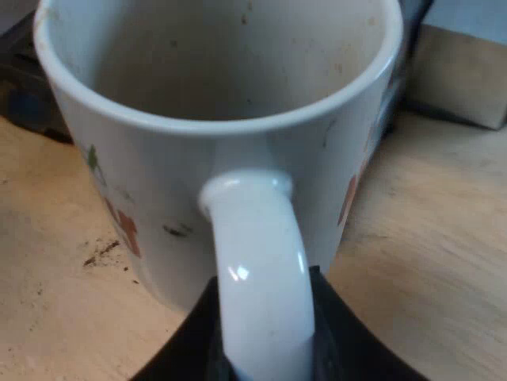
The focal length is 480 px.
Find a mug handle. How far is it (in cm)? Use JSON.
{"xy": [264, 289], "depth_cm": 8.3}
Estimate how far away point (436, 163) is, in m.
0.385
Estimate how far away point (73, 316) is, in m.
0.330
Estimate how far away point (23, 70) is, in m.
0.370
